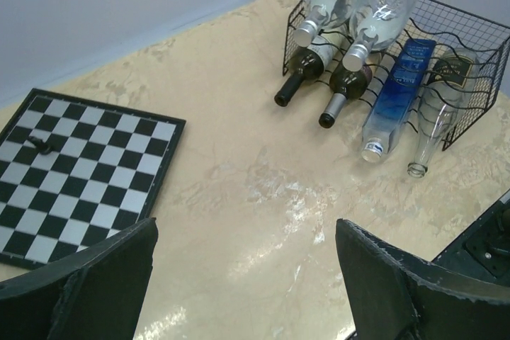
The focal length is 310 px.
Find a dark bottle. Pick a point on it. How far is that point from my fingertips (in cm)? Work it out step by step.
Where the fingertips would meet: pixel (246, 222), depth ≈ 14.8 cm
Dark bottle: pixel (348, 83), depth ≈ 57.7 cm
Forward = object depth − fingertip depth = 57.7 − 14.8 = 42.9 cm
Right of the fingertips ≈ 17.2 cm
Down from the fingertips ≈ -19.4 cm
Total distance = √(forward² + right² + down²) = √(42.9² + 17.2² + (-19.4)²) = 50.1 cm
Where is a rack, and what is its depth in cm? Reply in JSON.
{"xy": [440, 23], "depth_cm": 74.0}
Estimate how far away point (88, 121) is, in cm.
57.1
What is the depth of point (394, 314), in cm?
8.3
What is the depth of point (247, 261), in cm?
49.6
